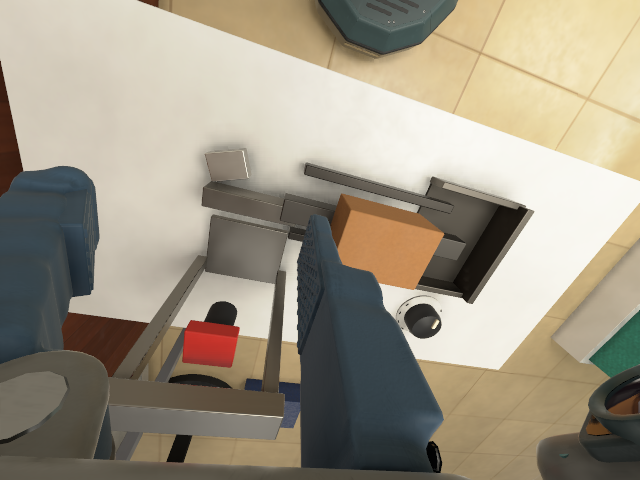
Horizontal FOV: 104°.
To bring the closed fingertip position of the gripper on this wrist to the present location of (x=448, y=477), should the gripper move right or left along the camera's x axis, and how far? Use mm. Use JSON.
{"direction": "right", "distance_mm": 28}

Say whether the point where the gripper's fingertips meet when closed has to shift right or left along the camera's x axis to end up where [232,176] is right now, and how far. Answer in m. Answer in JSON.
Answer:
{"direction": "left", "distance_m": 0.130}

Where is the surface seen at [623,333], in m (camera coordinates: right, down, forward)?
(1.883, 0.580, 1.552)

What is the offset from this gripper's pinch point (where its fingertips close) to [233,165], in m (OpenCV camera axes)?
(-0.126, -0.116, 0.249)

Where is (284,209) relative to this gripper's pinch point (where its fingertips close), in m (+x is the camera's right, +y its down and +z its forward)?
(-0.046, -0.047, 0.250)

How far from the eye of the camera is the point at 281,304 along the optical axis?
0.414 m

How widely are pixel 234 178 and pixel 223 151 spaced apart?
4.3cm

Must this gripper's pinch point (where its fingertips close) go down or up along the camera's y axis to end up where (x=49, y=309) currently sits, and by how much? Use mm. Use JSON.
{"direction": "down", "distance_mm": 17}

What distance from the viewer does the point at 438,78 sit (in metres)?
1.074

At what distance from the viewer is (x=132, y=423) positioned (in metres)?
0.233

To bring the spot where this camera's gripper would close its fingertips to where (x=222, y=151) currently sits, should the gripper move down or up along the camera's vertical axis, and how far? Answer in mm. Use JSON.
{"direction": "up", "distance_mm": 135}

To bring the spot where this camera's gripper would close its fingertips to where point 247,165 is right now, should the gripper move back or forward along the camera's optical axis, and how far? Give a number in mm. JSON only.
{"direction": "forward", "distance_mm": 258}

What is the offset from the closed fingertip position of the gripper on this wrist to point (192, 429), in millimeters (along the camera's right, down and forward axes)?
(-115, 186, 100)

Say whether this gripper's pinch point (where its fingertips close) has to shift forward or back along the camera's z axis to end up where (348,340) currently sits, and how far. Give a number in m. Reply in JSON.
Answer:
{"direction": "back", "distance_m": 0.086}

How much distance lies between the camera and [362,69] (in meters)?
1.037

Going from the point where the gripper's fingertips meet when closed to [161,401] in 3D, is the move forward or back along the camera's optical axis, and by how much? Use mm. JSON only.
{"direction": "forward", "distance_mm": 88}

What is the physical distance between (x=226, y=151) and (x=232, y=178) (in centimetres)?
4.1

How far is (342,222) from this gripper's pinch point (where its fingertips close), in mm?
205

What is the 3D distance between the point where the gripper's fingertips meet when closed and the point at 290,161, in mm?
313

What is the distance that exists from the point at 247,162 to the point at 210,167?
0.057 metres
